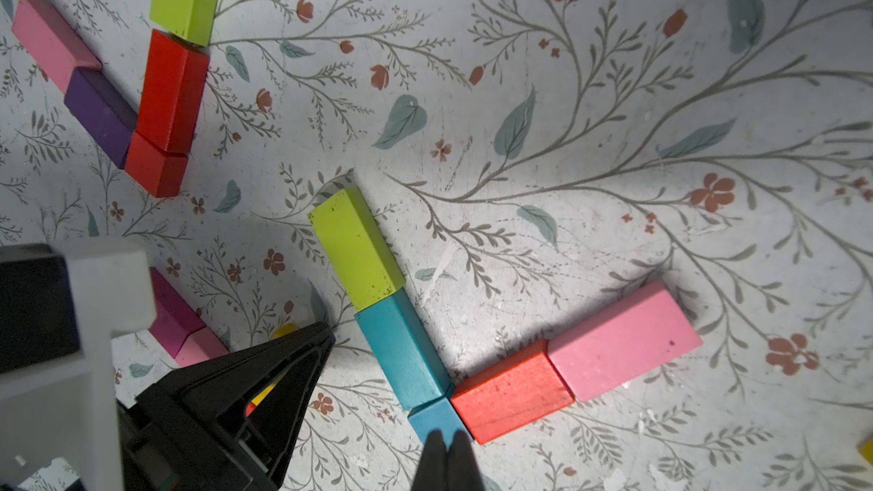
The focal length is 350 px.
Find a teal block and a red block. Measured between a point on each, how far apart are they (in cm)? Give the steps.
Teal block: at (391, 326), depth: about 19.6 cm
Red block: at (517, 391), depth: about 18.2 cm
Gap across the image: about 7.3 cm
Depth gap = 19.6 - 18.2 = 1.4 cm
Total distance = sqrt(gap across the image^2 + depth gap^2) = sqrt(7.3^2 + 1.4^2) = 7.4 cm
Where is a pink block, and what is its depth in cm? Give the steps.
Pixel: (639, 332)
Opposite edges: (561, 376), (681, 311)
Apparent span = sqrt((681 - 561)^2 + (376 - 311)^2) = 136 px
Actual span: about 6.0 cm
Depth = focal length * actual span / apparent span = 350 * 6.0 / 136 = 15.4 cm
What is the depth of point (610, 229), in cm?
16.8
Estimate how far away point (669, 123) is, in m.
0.154
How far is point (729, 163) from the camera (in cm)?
15.0
